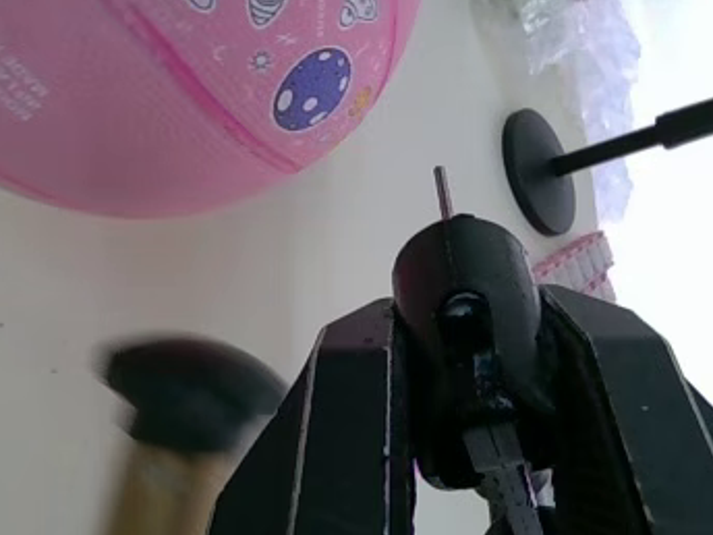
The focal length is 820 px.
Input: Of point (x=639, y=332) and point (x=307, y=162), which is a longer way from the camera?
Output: point (x=307, y=162)
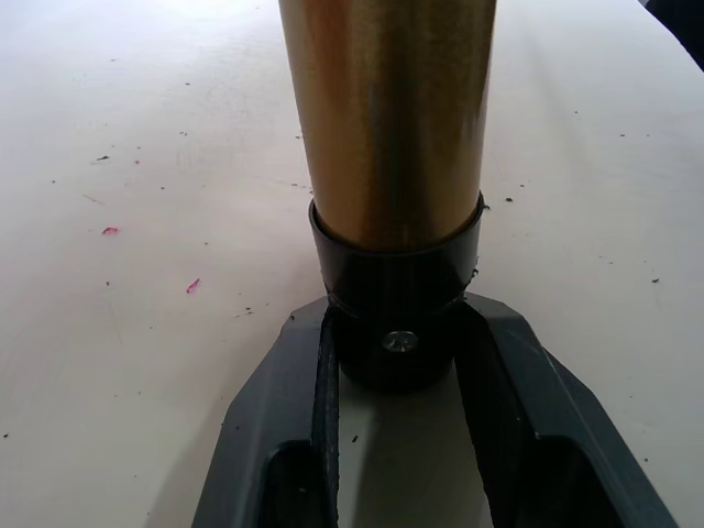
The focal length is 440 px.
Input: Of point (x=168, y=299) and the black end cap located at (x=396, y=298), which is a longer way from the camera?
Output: point (x=168, y=299)
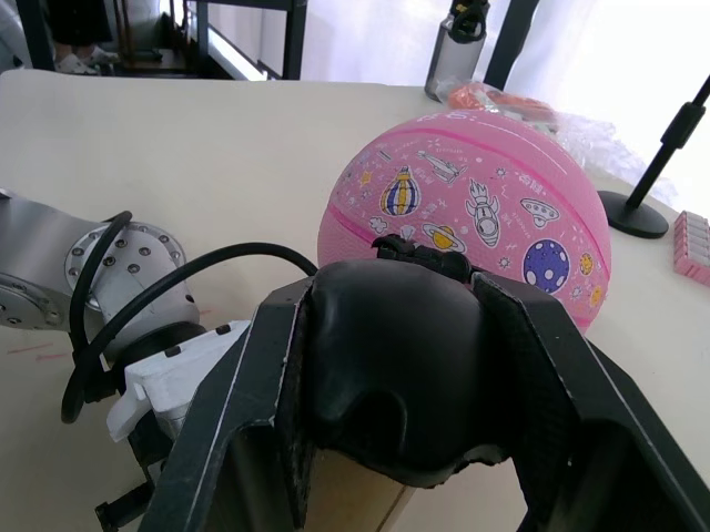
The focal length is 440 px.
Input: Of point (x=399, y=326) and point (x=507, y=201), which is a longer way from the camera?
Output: point (x=507, y=201)
